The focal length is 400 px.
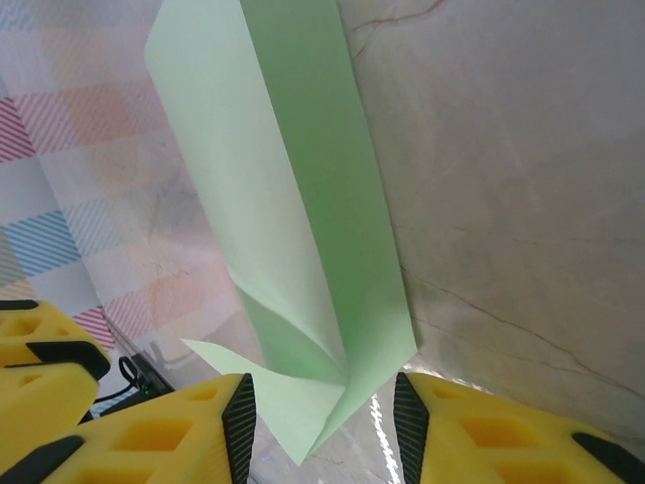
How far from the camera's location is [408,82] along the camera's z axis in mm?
76

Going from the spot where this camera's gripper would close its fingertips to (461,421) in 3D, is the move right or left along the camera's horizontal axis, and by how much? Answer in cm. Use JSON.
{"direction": "right", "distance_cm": 2.3}

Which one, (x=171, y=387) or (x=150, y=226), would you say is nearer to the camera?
(x=150, y=226)

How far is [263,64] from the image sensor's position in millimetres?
82

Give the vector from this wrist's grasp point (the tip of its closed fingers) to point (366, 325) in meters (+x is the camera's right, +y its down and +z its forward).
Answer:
(0.010, -0.015, 0.003)

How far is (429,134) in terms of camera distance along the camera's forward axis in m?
0.076

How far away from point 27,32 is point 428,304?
38.7cm

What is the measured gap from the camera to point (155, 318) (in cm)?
34.6

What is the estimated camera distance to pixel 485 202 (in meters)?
0.073

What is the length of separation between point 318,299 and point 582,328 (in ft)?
0.177

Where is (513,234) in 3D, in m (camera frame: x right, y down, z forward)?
(0.035, -0.002, 0.071)

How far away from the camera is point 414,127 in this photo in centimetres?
7.8

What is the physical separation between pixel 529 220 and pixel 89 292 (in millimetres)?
735

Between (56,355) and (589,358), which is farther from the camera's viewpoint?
(56,355)

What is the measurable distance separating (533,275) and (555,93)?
31 mm

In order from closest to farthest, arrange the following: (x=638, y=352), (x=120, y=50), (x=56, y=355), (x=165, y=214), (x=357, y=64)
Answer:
(x=638, y=352) < (x=357, y=64) < (x=56, y=355) < (x=120, y=50) < (x=165, y=214)

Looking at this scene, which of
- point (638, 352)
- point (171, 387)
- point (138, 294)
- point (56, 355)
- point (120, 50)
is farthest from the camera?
point (171, 387)

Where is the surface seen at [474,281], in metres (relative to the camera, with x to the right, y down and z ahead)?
(0.032, 0.008, 0.081)

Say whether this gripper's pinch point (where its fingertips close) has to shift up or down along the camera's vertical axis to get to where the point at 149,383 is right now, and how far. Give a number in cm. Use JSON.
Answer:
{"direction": "down", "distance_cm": 12.9}

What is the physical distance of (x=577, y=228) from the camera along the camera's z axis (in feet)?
0.205

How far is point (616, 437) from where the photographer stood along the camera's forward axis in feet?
0.231

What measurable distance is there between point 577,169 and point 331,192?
0.152 ft

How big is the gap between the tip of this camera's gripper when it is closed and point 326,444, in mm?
90

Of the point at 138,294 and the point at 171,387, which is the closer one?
the point at 138,294

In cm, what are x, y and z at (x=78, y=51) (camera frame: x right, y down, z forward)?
(-14.0, -11.2, 23.0)

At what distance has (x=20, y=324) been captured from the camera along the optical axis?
0.146 meters

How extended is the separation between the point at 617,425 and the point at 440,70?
0.230 ft
